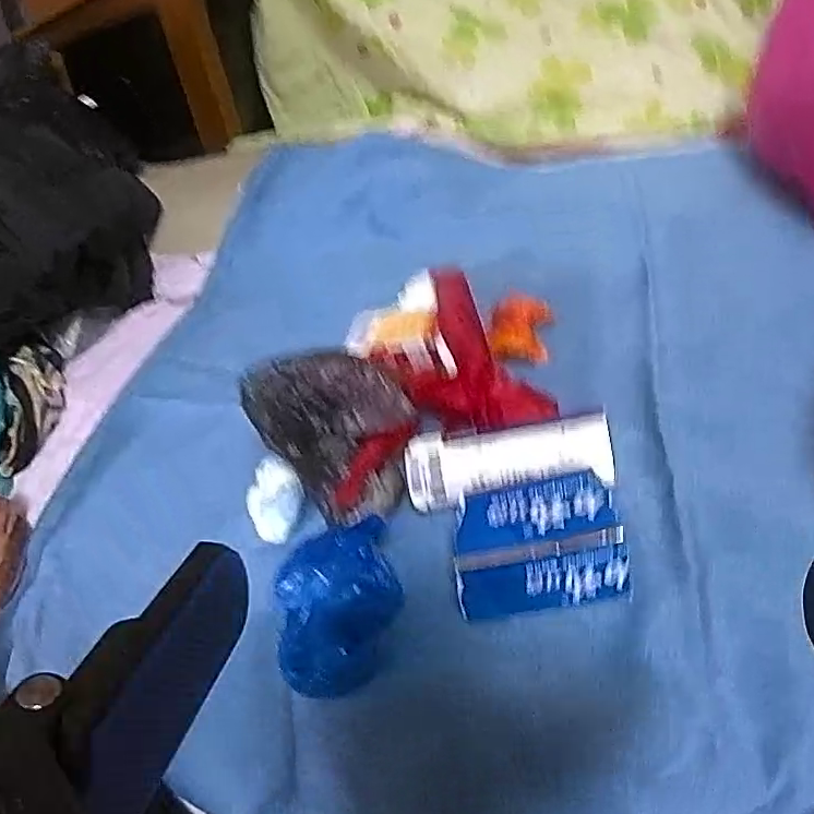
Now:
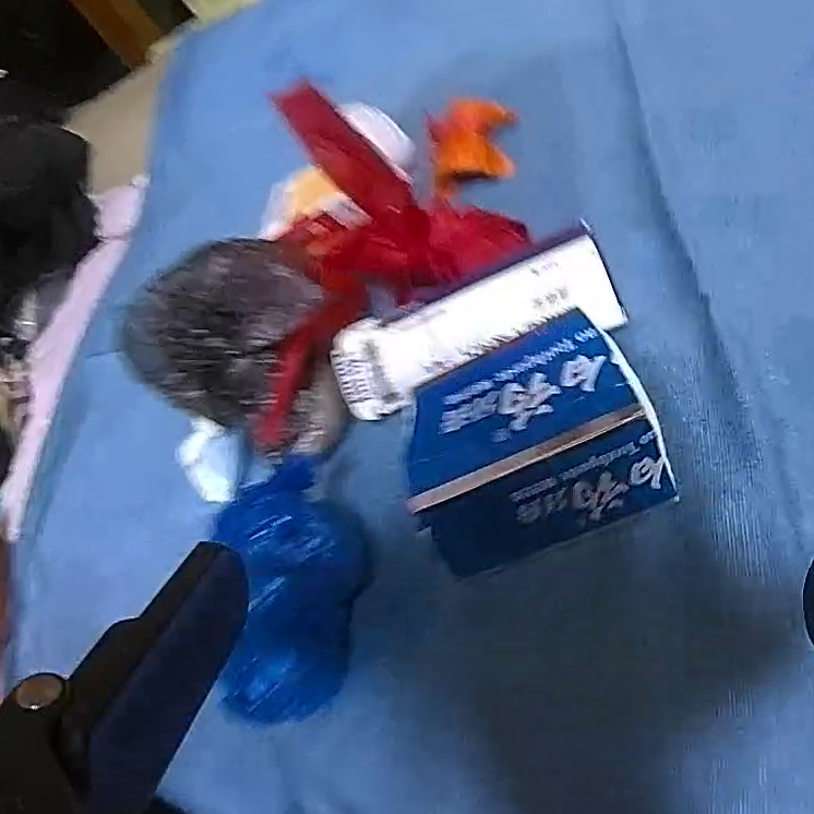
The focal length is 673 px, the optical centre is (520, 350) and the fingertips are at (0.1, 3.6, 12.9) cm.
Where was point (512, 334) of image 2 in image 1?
[537, 472]
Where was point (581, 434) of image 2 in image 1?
[581, 543]
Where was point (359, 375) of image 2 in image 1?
[421, 473]
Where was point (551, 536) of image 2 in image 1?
[543, 605]
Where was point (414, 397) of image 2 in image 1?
[463, 497]
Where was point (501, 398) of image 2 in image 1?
[530, 511]
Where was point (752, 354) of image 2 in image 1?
[695, 515]
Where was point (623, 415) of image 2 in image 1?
[609, 537]
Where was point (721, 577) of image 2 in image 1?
[652, 652]
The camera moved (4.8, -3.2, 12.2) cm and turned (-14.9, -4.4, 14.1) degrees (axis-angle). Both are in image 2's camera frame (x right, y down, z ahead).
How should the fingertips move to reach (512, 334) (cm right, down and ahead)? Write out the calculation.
Match in image 1: (537, 472)
Lens distortion: small
Without the rotation = (537, 472) rotated by (14.9, 4.4, -14.1) degrees = (596, 283)
Parallax in x = 596 − 512 = 84 px
Pixels from centre = 596 − 520 = 76 px
Depth = (focal length × move right − pixels from centre × move ahead) / parallax = (673 × 4.8 − 76 × 12.2) / 84 = (3230.4 − 927.2) / 84 = 2303.2 / 84 = 27.4 cm
Right of the camera = (x − centre x) × depth / focal length = (512 − 520) × 27.4 / 673 = -0.3 cm
Down from the camera = (y − centre y) × depth / focal length = (334 − 350) × 27.4 / 673 = -0.7 cm
From the fingertips = (right, down, depth) − fingertips = (-0.3, -0.7, 27.4) − (0.1, 3.6, 12.9) = (-0.4, -4.3, 14.5) cm
Would the fingertips close on that exact spot? no
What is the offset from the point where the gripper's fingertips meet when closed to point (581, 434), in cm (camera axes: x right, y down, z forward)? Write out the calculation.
Match in image 1: (581, 543)
Lens distortion: small
Without the rotation = (581, 543) rotated by (14.9, 4.4, -14.1) degrees = (653, 340)
Parallax in y = 340 − 434 = -94 px
Pixels from centre = 340 − 350 = -10 px
Depth = (focal length × move down − pixels from centre × move ahead) / parallax = (673 × (-3.2) − (-10) × 12.2) / (-94) = (-2153.6 − (-122)) / (-94) = -2031.6 / (-94) = 21.6 cm
Right of the camera = (x − centre x) × depth / focal length = (581 − 520) × 21.6 / 673 = 2.0 cm
Down from the camera = (y − centre y) × depth / focal length = (434 − 350) × 21.6 / 673 = 2.7 cm
From the fingertips = (right, down, depth) − fingertips = (2.0, 2.7, 21.6) − (0.1, 3.6, 12.9) = (1.9, -0.9, 8.7) cm
Would the fingertips close on that exact spot? no
